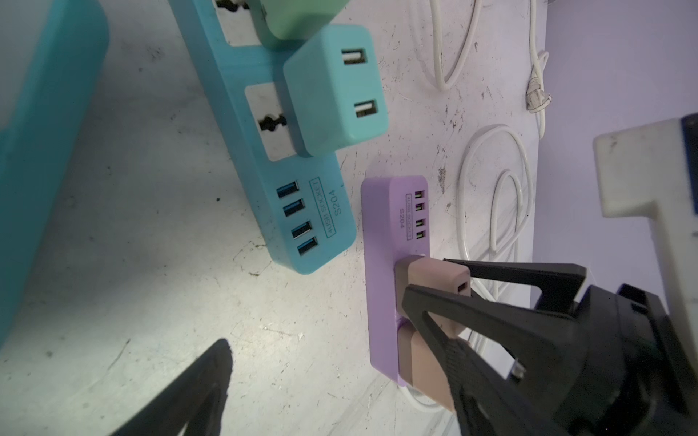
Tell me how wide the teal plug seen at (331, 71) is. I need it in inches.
around 1.6 in
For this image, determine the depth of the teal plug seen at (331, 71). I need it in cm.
around 9.1 cm
